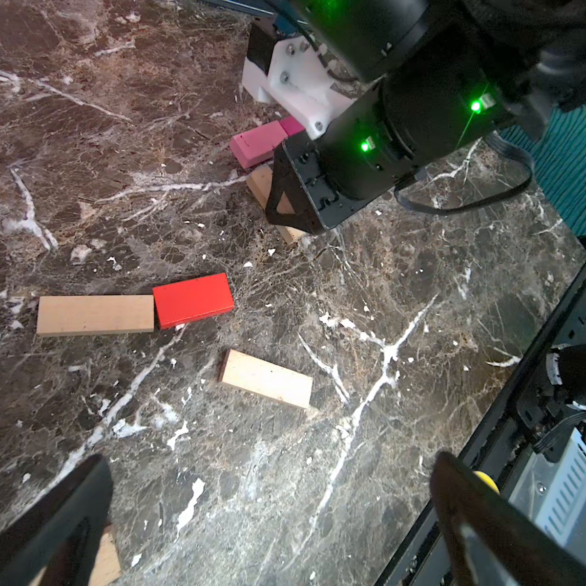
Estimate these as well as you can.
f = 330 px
lateral correction for the red block located at 192,301: left
the red block located at 192,301 distance from lens: 0.263m
the tan block located at 96,314 horizontal side vs hand: left
camera range to the tan block located at 96,314: 0.236m
